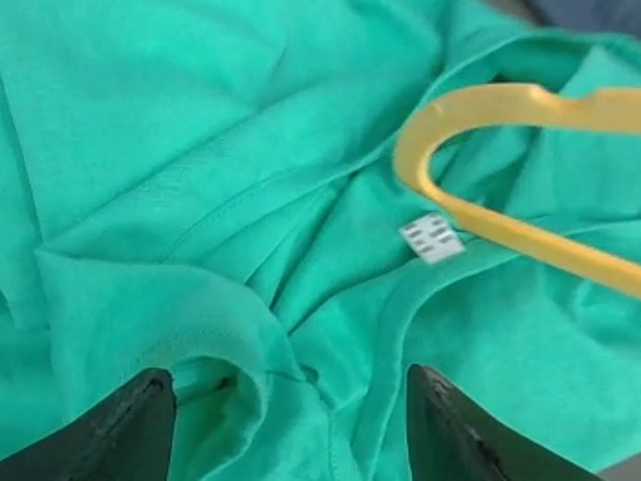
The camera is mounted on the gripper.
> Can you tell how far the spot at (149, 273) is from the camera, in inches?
Around 8.3 inches
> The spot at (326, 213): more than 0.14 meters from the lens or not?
Yes
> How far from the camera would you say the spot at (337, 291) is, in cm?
Around 24.9 centimeters
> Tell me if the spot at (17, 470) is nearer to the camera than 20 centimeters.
Yes
